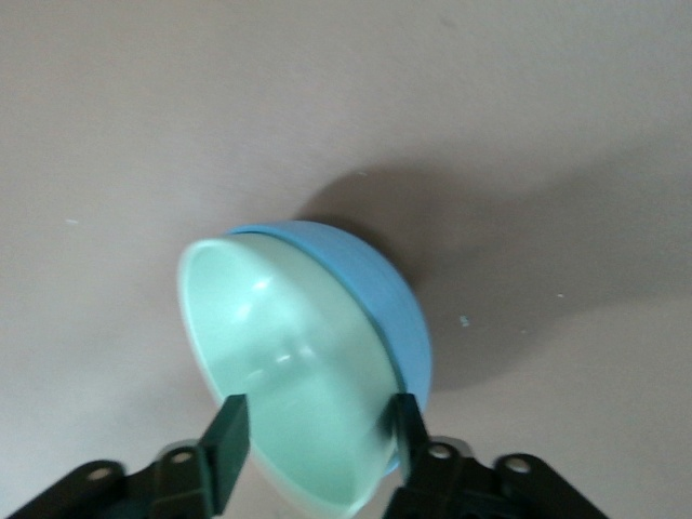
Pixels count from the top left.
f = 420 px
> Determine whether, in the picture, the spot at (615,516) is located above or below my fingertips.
In the picture, the spot at (615,516) is below the fingertips.
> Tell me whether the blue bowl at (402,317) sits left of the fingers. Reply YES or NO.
NO
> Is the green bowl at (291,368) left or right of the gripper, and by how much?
That's 0.7 inches left.
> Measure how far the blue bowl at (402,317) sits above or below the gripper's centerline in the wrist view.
I'd say 1.4 inches up.
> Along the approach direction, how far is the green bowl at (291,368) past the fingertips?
Something like 2.0 inches.
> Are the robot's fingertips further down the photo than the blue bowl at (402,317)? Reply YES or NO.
YES.
